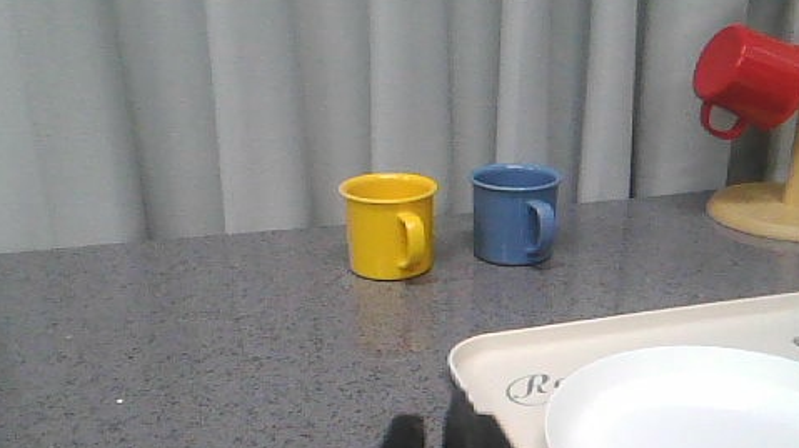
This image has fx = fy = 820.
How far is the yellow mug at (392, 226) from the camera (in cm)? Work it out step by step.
Actual size: about 6.7 cm
Opposite edges: (347, 226), (432, 226)
Size in the image = 432 - 347 = 85 px
Distance from the camera = focal length * actual size / size in the image = 820 * 6.7 / 85 = 64.6 cm
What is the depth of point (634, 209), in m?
0.82
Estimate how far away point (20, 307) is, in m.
0.60
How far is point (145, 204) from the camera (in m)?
0.74
